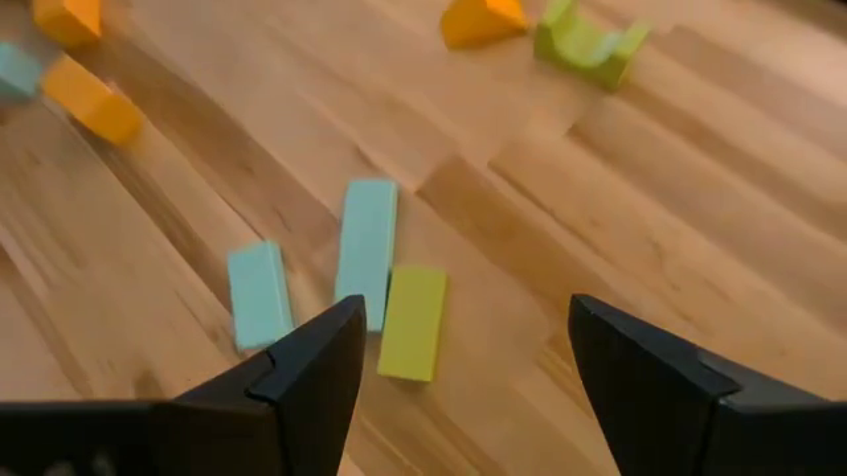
The off-center distance of the green block located at (19, 65) from the gripper centerline is 331 millimeters to the left.
The off-center distance of the orange block located at (98, 106) from the gripper centerline is 243 millimeters to the left.
The off-center distance of the teal bar located at (365, 255) from the gripper centerline is 49 millimeters to the left.
To be level with the green block located at (19, 65), the gripper must still advance 259 millimeters.
Looking through the camera, the teal bar located at (365, 255) is about 252 millimeters away.
The along-axis distance from the fingertips to the orange block located at (98, 106) works out to 211 millimeters.
In end-effector coordinates, the vertical delta from the gripper's pointing axis to the orange block located at (98, 106) is 39 millimeters up.
